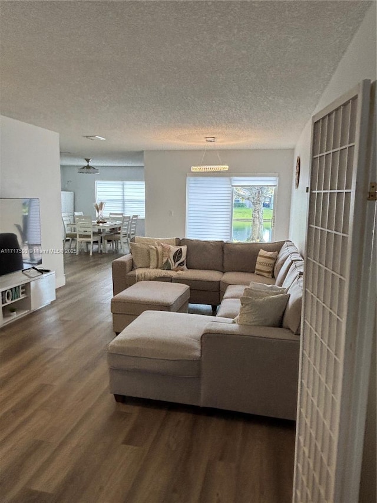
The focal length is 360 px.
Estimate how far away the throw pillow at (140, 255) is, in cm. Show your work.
Edge pixels: (135, 242), (135, 269)
True size ≈ 35.0 cm
Apparent size = 269 - 242 = 27 px
Depth = focal length * true size / apparent size = 360 * 35.0 / 27 = 466.7 cm
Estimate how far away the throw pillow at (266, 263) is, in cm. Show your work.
Edge pixels: (268, 251), (262, 276)
True size ≈ 32.8 cm
Apparent size = sqrt((268 - 262)^2 + (276 - 251)^2) = 26 px
Depth = focal length * true size / apparent size = 360 * 32.8 / 26 = 454.2 cm
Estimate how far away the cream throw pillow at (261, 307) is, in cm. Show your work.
Edge pixels: (234, 321), (289, 295)
True size ≈ 41.6 cm
Apparent size = sqrt((289 - 234)^2 + (321 - 295)^2) = 61 px
Depth = focal length * true size / apparent size = 360 * 41.6 / 61 = 245.5 cm
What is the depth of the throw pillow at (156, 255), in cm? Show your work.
Edge pixels: (155, 245), (156, 268)
True size ≈ 30.3 cm
Apparent size = sqrt((156 - 155)^2 + (268 - 245)^2) = 23 px
Depth = focal length * true size / apparent size = 360 * 30.3 / 23 = 474.3 cm
